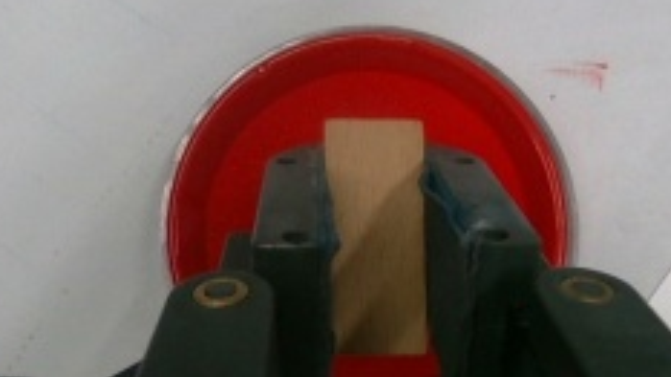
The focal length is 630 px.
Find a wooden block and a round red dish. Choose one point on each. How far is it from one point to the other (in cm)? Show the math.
Wooden block: at (372, 145), depth ≈ 9.2 cm
Round red dish: at (370, 73), depth ≈ 12.2 cm
Gap across the image ≈ 1.9 cm
Depth gap = 12.2 - 9.2 = 3.0 cm
Distance = √(gap across the image² + depth gap²) = √(1.9² + 3.0²) = 3.6 cm
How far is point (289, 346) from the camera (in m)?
0.081
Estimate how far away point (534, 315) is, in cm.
7.6
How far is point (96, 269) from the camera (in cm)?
13.6
